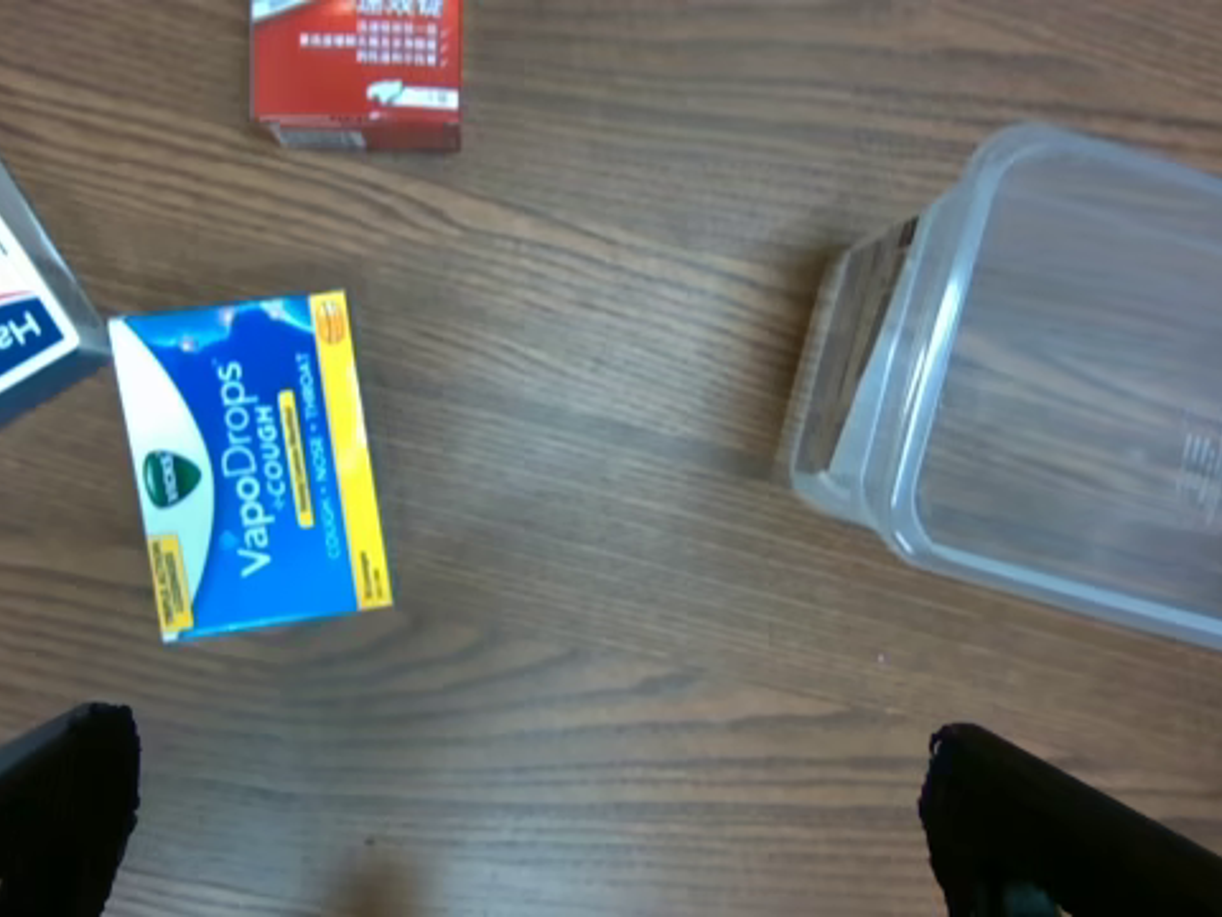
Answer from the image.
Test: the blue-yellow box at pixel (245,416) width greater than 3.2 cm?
Yes.
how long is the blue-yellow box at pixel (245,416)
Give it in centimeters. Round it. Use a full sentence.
Physically, the blue-yellow box at pixel (245,416) is about 11 cm in length.
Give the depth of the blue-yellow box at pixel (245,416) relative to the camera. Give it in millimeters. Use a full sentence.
Measured from the camera, the blue-yellow box at pixel (245,416) is 282 mm away.
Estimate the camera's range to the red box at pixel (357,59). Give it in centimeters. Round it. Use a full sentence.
From the lens, the red box at pixel (357,59) is about 28 cm away.
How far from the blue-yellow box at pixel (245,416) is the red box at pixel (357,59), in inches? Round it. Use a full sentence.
The real-world distance between the red box at pixel (357,59) and the blue-yellow box at pixel (245,416) is approximately 5 in.
